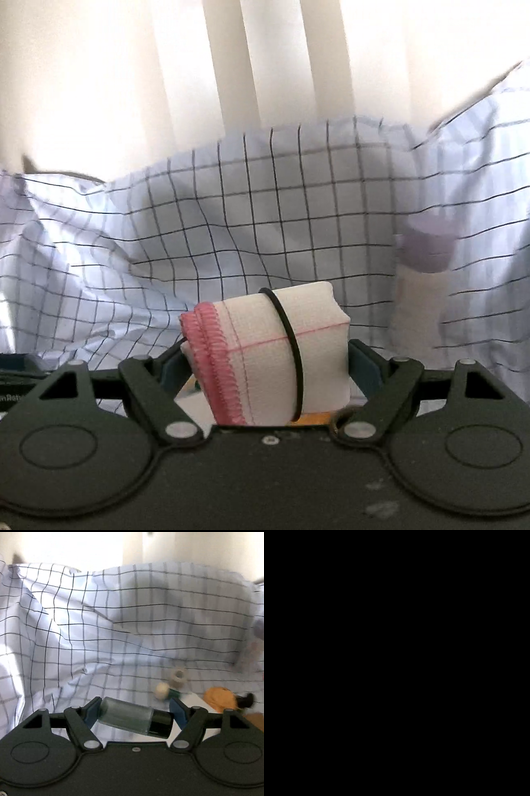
**Could you estimate how far the checked sheet at (x=75, y=623) is from the camera in centimeters? Return JSON.**
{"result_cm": 34.0}

**camera to the point at (x=156, y=574) longer than camera to the point at (x=151, y=670)? Return JSON.**
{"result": false}

**Say the depth of the point at (x=217, y=581). (in centimeters) Return JSON.**
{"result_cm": 29.4}

**60cm — is the point at (x=47, y=555) closer than that to the camera? Return JSON.**
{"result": true}

**Estimate the camera's range to the point at (x=167, y=700). (in centimeters) Return JSON.**
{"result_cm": 31.4}

